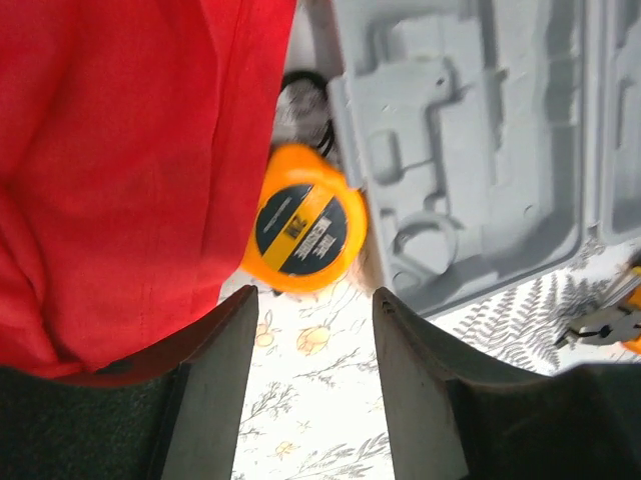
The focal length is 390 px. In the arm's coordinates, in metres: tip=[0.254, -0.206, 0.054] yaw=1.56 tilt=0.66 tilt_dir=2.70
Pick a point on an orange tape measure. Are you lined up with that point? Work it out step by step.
Orange tape measure: pixel (310, 225)
Where the gripper would land if lowered straight down: (296, 272)
Gap right in the picture ≈ 0.007 m
Gap up in the picture ≈ 0.021 m
Picture right, in the arm's axes = (cos(yaw), sin(yaw)) = (cos(1.56), sin(1.56)) = (0.011, 1.000)
Picture up, in the arm's axes = (-sin(yaw), cos(yaw)) = (-1.000, 0.011)
Move = gap right · picture right + gap up · picture up = 0.007 · (0.011, 1.000) + 0.021 · (-1.000, 0.011) = (-0.021, 0.007) m
Target = tip + move = (0.254, -0.206) + (-0.021, 0.007) = (0.233, -0.199) m
Length of the move = √((-0.021)² + 0.007²) = 0.022 m
Lined up (within 0.02 m)? 0.022 ≥ 0.02, so no
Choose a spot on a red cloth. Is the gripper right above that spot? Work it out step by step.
Red cloth: pixel (138, 102)
Where the gripper would land if lowered straight down: (296, 272)
Gap right in the picture ≈ -0.056 m
Gap up in the picture ≈ 0.069 m
Picture right, in the arm's axes = (cos(yaw), sin(yaw)) = (cos(1.56), sin(1.56)) = (0.011, 1.000)
Picture up, in the arm's axes = (-sin(yaw), cos(yaw)) = (-1.000, 0.011)
Move = gap right · picture right + gap up · picture up = -0.056 · (0.011, 1.000) + 0.069 · (-1.000, 0.011) = (-0.070, -0.055) m
Target = tip + move = (0.254, -0.206) + (-0.070, -0.055) = (0.184, -0.261) m
Length of the move = √((-0.070)² + (-0.055)²) = 0.089 m
Lined up (within 0.02 m)? 0.089 ≥ 0.02, so no
